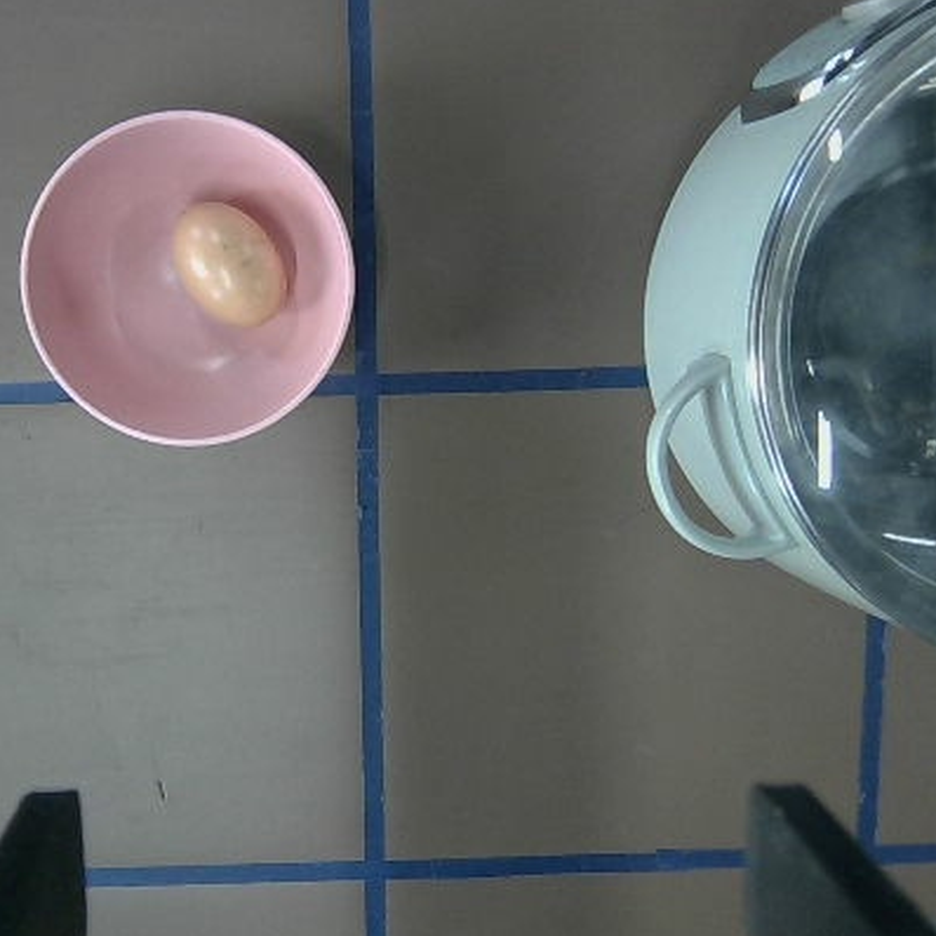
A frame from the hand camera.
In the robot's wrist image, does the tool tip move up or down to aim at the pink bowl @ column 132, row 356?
Up
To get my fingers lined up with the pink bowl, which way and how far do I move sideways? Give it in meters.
Left: 0.097 m
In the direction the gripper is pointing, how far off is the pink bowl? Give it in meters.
0.325 m
